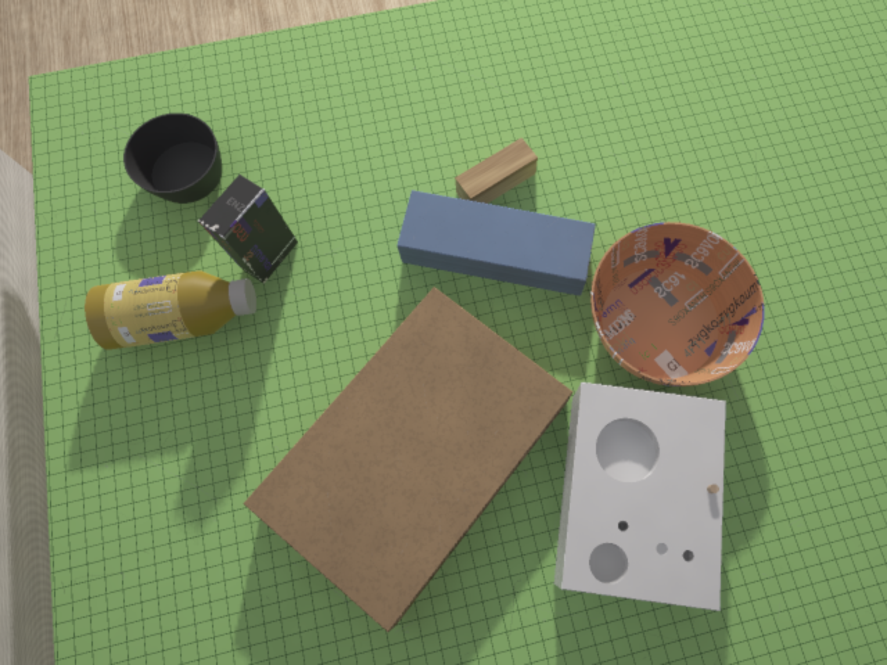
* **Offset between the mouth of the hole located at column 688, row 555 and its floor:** 0.5 inches
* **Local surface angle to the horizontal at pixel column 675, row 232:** 79 degrees
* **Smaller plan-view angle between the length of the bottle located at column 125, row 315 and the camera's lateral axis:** 8 degrees
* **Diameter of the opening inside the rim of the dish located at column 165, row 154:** 3.1 inches
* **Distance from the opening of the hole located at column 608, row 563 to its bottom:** 0.7 inches
